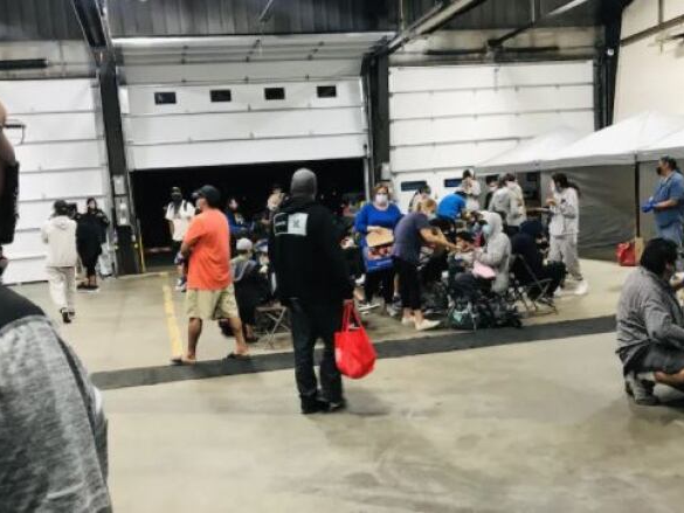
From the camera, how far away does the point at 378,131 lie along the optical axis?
1417cm

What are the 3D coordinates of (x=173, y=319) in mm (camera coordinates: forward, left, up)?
(8253, 2128, -799)

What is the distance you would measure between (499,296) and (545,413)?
2.58 meters

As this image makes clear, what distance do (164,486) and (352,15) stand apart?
11433 mm

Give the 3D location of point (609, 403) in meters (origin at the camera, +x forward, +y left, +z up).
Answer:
(4.44, -1.81, -1.00)

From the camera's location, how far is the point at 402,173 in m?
14.5

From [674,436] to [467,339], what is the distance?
2644 mm

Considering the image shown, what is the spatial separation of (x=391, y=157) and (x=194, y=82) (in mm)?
4427

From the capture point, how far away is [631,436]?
3.88m

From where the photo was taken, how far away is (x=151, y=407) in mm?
4894

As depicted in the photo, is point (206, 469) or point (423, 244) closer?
point (206, 469)

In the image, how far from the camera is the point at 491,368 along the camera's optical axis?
5383 mm

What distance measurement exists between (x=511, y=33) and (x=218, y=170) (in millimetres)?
7924

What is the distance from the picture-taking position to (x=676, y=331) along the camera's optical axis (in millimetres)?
4095

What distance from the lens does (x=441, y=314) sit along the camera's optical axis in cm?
742

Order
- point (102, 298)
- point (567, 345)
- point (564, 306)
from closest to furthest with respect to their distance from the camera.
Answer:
1. point (567, 345)
2. point (564, 306)
3. point (102, 298)

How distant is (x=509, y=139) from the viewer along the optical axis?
1487 cm

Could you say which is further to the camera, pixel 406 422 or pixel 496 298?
pixel 496 298

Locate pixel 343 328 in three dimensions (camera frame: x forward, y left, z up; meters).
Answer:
(4.42, -0.01, -0.49)

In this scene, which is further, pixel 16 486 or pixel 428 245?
pixel 428 245

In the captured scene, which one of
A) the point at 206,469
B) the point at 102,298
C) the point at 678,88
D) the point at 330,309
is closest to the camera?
the point at 206,469

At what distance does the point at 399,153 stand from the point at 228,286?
9.27 metres

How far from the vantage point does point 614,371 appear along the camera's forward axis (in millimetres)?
5119
